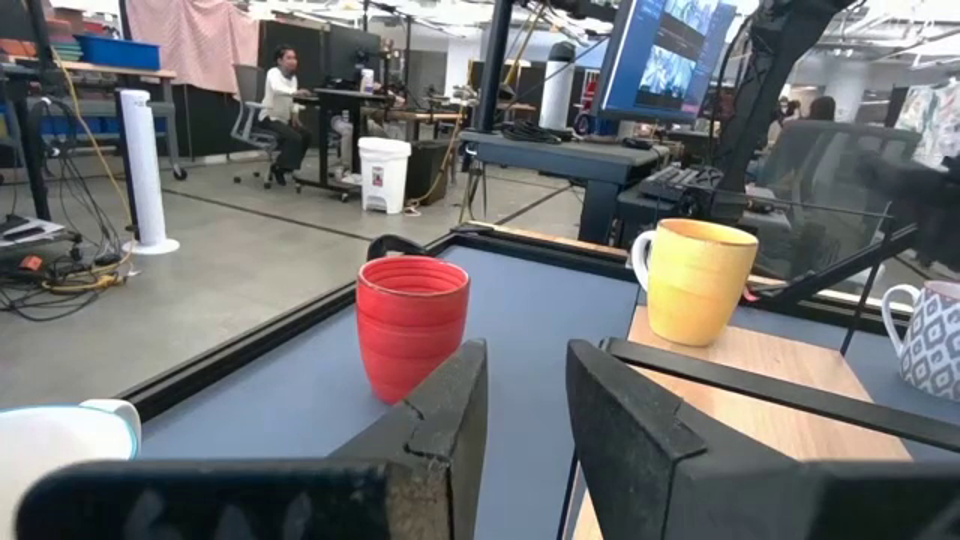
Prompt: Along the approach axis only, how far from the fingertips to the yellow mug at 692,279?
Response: 0.303m

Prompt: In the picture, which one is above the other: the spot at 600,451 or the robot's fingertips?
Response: the robot's fingertips

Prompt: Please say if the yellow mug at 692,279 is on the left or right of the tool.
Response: right

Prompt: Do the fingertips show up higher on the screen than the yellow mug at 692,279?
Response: no

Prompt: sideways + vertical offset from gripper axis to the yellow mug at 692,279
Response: right: 0.172m / down: 0.095m

